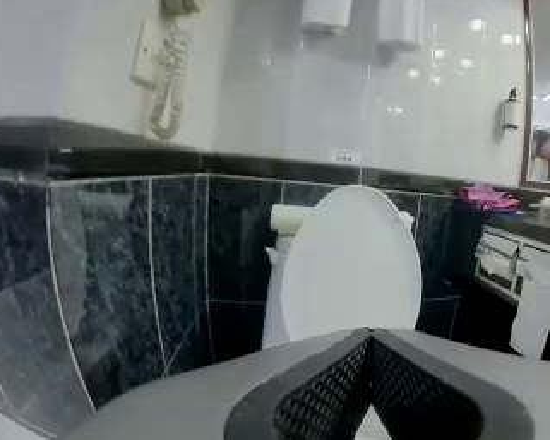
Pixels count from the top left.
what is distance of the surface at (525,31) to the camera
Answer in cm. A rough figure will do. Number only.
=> 59
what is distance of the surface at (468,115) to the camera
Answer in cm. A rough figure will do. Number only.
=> 70
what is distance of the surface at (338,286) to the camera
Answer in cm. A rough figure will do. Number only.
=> 61
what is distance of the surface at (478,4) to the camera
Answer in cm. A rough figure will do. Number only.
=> 61
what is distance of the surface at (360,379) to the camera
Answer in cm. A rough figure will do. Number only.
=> 9
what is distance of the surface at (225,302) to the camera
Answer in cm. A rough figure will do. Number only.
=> 89
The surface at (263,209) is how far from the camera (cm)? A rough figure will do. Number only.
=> 82
